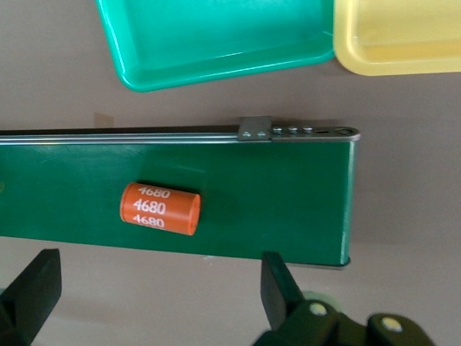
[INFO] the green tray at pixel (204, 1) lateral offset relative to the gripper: 3.1 cm right.
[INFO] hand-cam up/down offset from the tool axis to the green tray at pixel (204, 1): 17.9 cm up.
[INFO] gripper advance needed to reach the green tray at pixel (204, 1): 22.7 cm.
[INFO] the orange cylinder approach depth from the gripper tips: 20.5 cm.
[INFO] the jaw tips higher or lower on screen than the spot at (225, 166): Lower.
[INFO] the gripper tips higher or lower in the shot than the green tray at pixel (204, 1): Lower.
